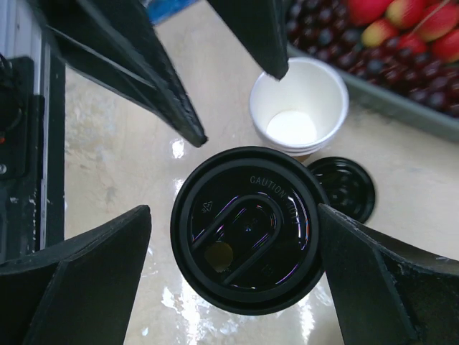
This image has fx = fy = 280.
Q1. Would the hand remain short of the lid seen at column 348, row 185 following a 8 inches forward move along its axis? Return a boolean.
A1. False

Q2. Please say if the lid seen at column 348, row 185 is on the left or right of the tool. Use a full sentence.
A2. To line up with the lid seen at column 348, row 185, the gripper must shift right.

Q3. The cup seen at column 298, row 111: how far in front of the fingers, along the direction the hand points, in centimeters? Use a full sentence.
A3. In the gripper's forward direction, the gap from the tips to the cup seen at column 298, row 111 measures 13.3 centimeters.

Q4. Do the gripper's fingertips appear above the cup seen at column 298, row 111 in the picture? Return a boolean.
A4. False.

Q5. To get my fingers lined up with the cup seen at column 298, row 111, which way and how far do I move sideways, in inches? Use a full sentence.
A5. To be in line with the cup seen at column 298, row 111, the fingertips should slide 2.4 inches to the right.

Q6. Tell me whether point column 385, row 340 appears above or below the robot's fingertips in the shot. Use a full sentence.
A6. In the shot, point column 385, row 340 is below the robot's fingertips.

